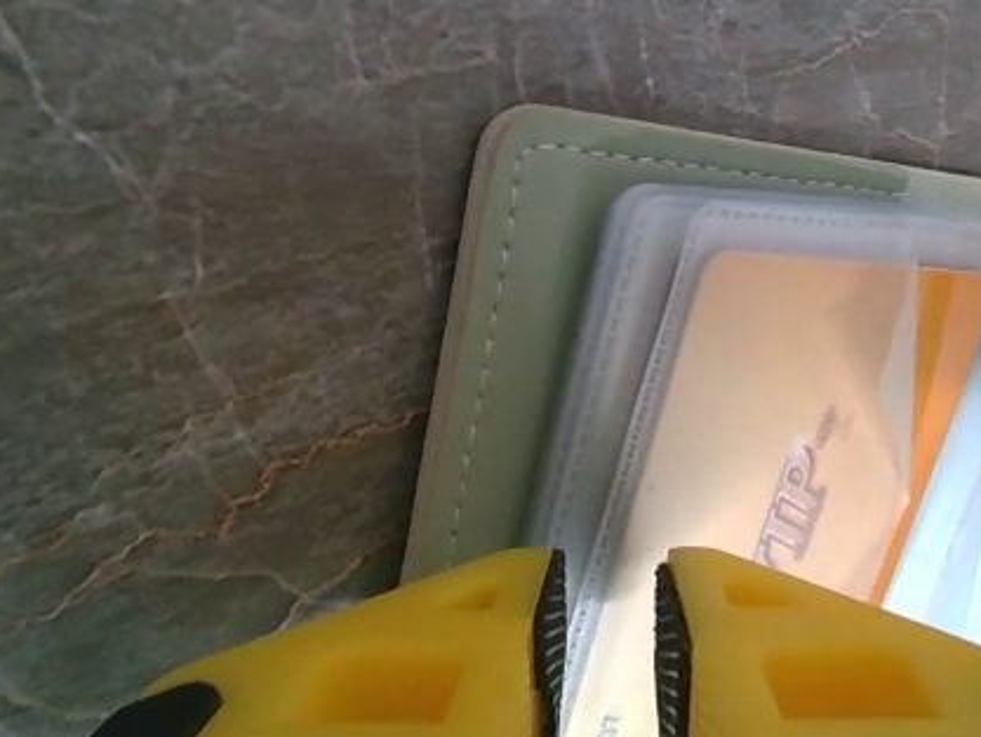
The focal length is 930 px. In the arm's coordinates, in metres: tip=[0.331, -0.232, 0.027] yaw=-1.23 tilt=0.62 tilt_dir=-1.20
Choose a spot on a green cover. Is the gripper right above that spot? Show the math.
Green cover: at (504, 319)
Spot straight below the gripper: (579, 558)
Gap right in the image ≈ -0.001 m
Gap up in the image ≈ 0.026 m
Image right, in the arm's axes = (cos(yaw), sin(yaw)) = (cos(-1.23), sin(-1.23)) = (0.334, -0.942)
Image up, in the arm's axes = (-sin(yaw), cos(yaw)) = (0.942, 0.334)
Move = gap right × image right + gap up × image up = -0.001 × (0.334, -0.942) + 0.026 × (0.942, 0.334) = (0.024, 0.010) m
Goal = tip + move = (0.331, -0.232) + (0.024, 0.010) = (0.355, -0.222) m
Length of the move = √(0.024² + 0.010²) = 0.026 m
Lined up (within 0.02 m)? 0.026 ≥ 0.02, so no
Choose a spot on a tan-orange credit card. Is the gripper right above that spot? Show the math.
Tan-orange credit card: at (798, 434)
Spot straight below the gripper: (579, 558)
Gap right in the image ≈ 0.030 m
Gap up in the image ≈ 0.004 m
Image right, in the arm's axes = (cos(yaw), sin(yaw)) = (cos(-1.23), sin(-1.23)) = (0.334, -0.942)
Image up, in the arm's axes = (-sin(yaw), cos(yaw)) = (0.942, 0.334)
Move = gap right × image right + gap up × image up = 0.030 × (0.334, -0.942) + 0.004 × (0.942, 0.334) = (0.014, -0.027) m
Goal = tip + move = (0.331, -0.232) + (0.014, -0.027) = (0.345, -0.259) m
Length of the move = √(0.014² + (-0.027)²) = 0.030 m
Lined up (within 0.02 m)? 0.030 ≥ 0.02, so no
